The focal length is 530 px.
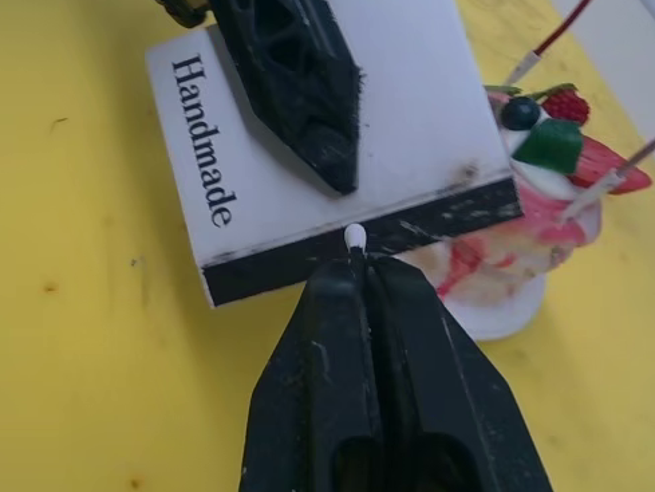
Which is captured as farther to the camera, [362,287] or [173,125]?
[173,125]

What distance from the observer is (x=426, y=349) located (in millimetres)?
69

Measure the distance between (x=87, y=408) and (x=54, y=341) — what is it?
2.4cm

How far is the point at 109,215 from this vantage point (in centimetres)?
18.8

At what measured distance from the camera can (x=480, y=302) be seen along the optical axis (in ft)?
0.743

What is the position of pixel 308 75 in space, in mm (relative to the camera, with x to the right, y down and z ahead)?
(-4, -41, 124)

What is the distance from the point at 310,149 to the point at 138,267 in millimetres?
90

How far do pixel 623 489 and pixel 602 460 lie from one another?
0.015m

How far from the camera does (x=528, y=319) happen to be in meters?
0.240

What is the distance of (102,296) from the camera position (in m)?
0.174

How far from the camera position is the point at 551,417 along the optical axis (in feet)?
0.784

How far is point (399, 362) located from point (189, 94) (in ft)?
0.337

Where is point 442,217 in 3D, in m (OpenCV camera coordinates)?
(0.029, -0.007, 0.131)

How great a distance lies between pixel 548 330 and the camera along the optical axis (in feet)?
0.869

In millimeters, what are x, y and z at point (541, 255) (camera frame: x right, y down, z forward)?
(83, 4, 202)

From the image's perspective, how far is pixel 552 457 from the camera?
229 mm

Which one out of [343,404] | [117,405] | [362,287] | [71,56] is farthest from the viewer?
[71,56]

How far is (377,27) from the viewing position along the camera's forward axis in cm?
13.1

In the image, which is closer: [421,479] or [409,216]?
[421,479]

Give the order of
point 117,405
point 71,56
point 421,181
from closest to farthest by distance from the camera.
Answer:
point 421,181 < point 117,405 < point 71,56

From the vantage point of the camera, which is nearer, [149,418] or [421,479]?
[421,479]

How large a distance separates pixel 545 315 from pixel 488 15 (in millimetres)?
255

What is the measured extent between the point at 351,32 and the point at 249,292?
7.3 cm
